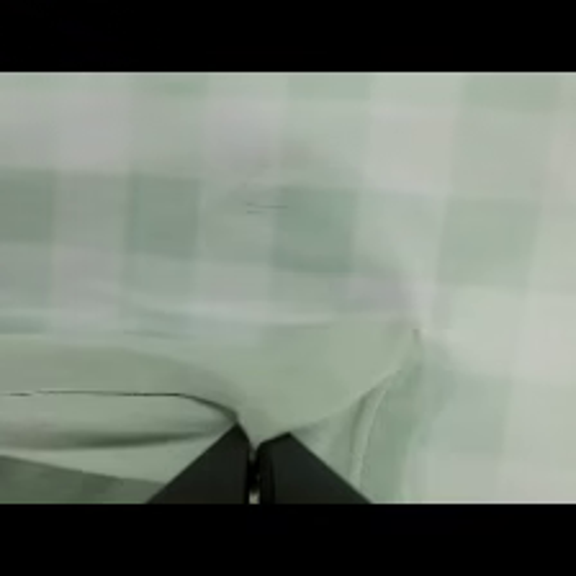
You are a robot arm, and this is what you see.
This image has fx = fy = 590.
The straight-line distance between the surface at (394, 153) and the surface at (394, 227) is 0.035 m.
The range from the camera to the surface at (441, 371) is 0.287 m.
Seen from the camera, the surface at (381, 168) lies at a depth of 0.283 m.
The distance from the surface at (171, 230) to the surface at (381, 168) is 0.110 m.
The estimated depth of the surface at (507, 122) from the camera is 0.270 m.
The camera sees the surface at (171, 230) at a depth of 0.306 m.
